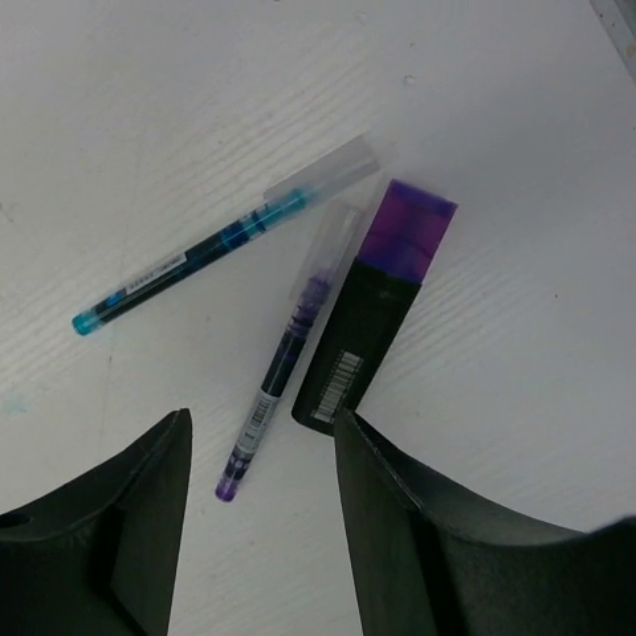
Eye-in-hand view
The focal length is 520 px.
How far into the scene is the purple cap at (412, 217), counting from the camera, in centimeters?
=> About 19.1 centimeters.
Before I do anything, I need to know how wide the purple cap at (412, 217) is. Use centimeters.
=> Roughly 2.6 centimeters.
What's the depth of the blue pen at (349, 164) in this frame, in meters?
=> I'd estimate 0.201 meters.
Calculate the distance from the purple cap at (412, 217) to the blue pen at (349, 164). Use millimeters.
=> Close to 33 millimeters.
